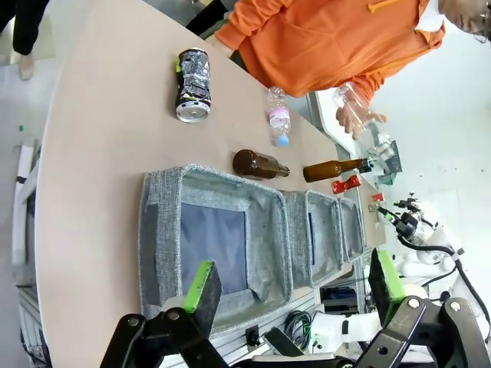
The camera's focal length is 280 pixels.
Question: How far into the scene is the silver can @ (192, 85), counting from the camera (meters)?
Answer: About 0.444 m

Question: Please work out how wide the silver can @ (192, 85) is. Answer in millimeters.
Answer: About 55 mm

